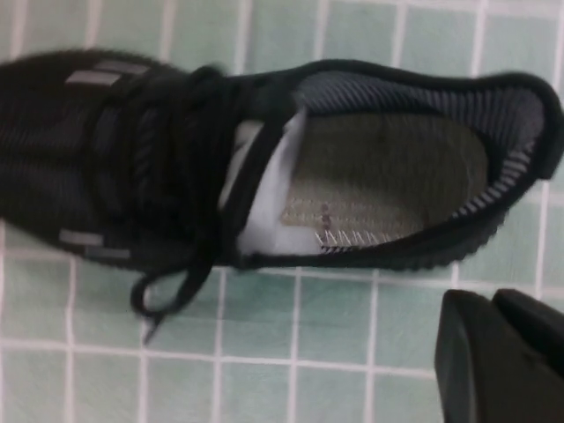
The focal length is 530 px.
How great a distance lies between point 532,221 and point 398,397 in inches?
4.49

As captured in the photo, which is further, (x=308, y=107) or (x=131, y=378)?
(x=131, y=378)

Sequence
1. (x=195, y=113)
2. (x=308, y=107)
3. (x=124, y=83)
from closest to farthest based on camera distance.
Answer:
(x=195, y=113) → (x=124, y=83) → (x=308, y=107)

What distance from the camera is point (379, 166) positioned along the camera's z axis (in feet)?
0.835

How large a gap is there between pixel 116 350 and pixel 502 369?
0.262m

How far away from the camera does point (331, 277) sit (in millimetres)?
281

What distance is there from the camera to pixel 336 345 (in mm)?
284

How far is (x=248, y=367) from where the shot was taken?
0.288 m

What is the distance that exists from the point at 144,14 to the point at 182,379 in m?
0.195

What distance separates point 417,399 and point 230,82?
19.2cm

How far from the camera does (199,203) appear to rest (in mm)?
195

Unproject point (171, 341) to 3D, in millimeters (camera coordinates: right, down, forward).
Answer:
(-58, 67, 290)

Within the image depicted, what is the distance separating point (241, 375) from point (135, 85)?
0.530 feet

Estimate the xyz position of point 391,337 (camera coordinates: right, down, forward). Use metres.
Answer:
(0.060, 0.062, 0.281)

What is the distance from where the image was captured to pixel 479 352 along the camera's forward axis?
0.075 m

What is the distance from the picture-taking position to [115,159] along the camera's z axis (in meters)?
0.211

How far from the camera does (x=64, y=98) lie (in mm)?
222

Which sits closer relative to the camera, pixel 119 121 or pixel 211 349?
pixel 119 121

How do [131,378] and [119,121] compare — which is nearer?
[119,121]

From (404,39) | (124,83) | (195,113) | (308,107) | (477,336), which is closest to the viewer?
(477,336)

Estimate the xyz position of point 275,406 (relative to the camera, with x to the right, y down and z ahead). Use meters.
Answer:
(-0.002, 0.102, 0.289)

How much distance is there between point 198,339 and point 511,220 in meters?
0.175

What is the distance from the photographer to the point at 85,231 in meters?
0.231
